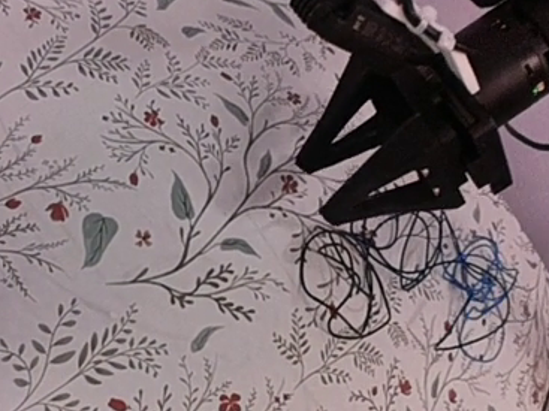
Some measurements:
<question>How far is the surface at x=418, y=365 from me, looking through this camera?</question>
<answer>about 35.4 centimeters</answer>
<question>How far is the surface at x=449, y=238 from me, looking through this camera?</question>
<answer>about 45.4 centimeters</answer>
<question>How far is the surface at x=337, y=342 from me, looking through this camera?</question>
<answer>about 31.9 centimeters</answer>
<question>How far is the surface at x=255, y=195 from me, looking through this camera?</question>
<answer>about 33.7 centimeters</answer>
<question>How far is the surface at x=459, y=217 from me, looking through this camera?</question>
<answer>about 48.4 centimeters</answer>
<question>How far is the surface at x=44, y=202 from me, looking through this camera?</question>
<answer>about 24.8 centimeters</answer>
